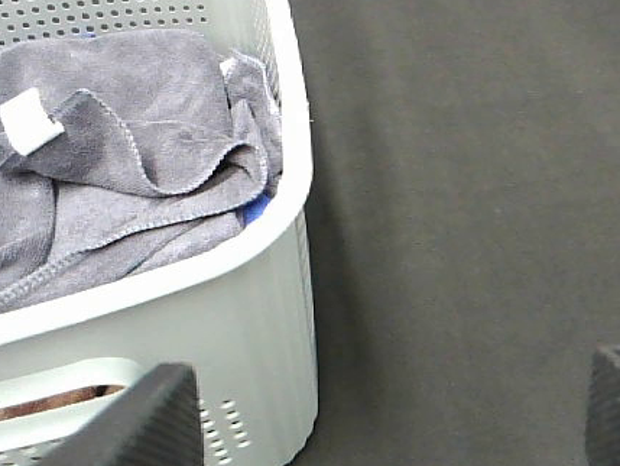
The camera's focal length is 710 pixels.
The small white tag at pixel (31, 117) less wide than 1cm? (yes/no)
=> no
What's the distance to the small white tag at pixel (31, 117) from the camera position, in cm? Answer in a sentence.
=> Along the camera's viewing axis, the small white tag at pixel (31, 117) is 37cm out.
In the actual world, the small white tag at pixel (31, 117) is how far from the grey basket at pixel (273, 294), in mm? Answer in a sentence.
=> The small white tag at pixel (31, 117) and the grey basket at pixel (273, 294) sit about 201mm from each other.
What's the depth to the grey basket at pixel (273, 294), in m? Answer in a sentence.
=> Relative to the camera, the grey basket at pixel (273, 294) sits at a depth of 0.25m.
